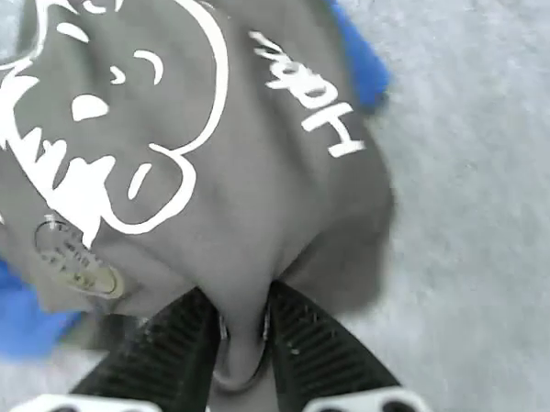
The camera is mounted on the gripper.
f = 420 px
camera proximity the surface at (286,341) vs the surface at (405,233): the surface at (286,341)
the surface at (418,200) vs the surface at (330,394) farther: the surface at (418,200)
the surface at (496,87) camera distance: 8.9in
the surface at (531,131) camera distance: 9.0in
